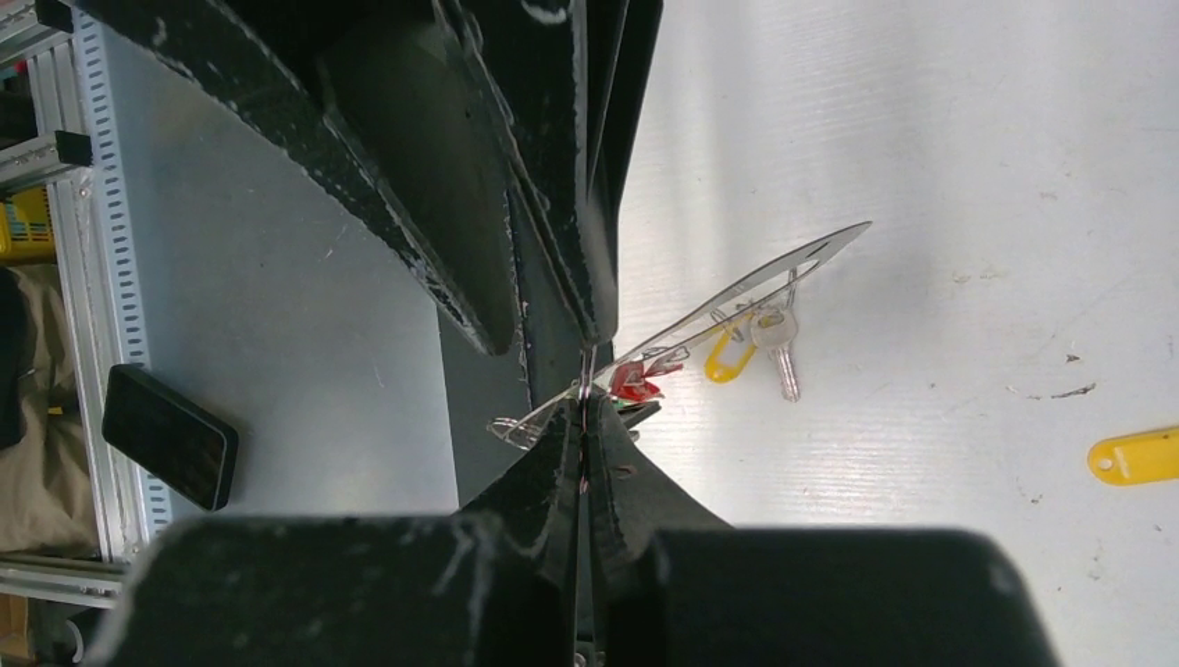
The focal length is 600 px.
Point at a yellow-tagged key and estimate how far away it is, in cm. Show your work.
Position in the image: (1136, 459)
Edges: (1131, 435), (1138, 482)
Apparent size = √((1138 - 1131)² + (482 - 435)²) = 48 px
True size ≈ 2.2 cm
Depth = focal length × true size / apparent size = 600 × 2.2 / 48 = 27.5 cm
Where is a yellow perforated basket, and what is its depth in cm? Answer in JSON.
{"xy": [27, 214], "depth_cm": 82.5}
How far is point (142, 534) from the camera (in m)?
0.58
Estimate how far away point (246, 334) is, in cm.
50.0
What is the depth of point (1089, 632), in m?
0.29
